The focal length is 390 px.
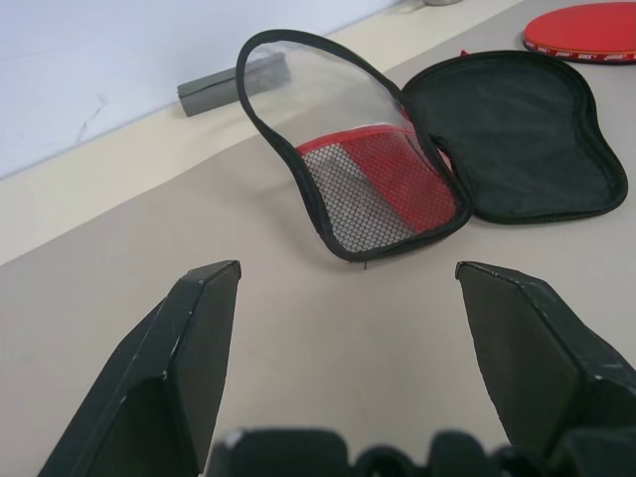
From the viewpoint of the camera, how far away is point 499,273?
0.278 ft

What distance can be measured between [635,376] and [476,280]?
0.129 ft

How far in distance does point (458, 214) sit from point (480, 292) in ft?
0.510

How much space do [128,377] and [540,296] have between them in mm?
73

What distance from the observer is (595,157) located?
0.854 ft

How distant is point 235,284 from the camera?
0.326ft

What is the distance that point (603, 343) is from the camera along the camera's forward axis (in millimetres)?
64

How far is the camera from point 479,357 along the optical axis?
9.2cm

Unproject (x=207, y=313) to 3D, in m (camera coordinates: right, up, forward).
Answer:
(-0.021, -0.014, 0.074)

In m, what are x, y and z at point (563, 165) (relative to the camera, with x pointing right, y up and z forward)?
(0.167, 0.052, 0.263)

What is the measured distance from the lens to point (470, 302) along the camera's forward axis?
98mm

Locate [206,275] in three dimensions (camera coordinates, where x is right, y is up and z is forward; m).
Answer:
(-0.024, -0.007, 0.082)

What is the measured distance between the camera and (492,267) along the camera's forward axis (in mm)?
93

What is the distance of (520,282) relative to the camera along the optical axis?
77 mm

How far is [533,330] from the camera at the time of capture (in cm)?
7.0
